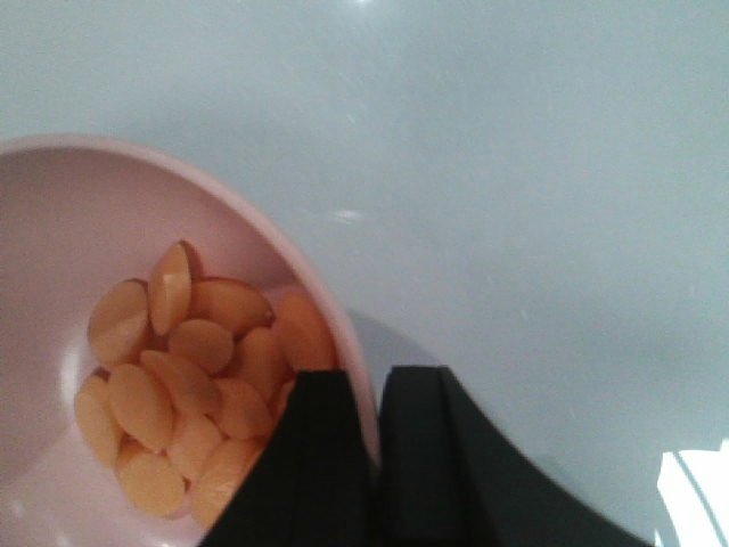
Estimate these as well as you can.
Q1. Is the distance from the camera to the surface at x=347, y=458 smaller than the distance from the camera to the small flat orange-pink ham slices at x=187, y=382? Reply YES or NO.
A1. YES

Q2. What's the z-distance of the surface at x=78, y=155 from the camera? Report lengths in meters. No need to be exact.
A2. 0.13 meters

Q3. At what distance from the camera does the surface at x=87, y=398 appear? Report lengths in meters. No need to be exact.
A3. 0.16 meters

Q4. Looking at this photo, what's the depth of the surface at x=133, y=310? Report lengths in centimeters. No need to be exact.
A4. 16 centimeters

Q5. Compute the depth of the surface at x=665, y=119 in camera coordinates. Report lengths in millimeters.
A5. 158 millimeters

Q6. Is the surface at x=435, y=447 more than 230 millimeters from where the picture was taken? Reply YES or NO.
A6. NO

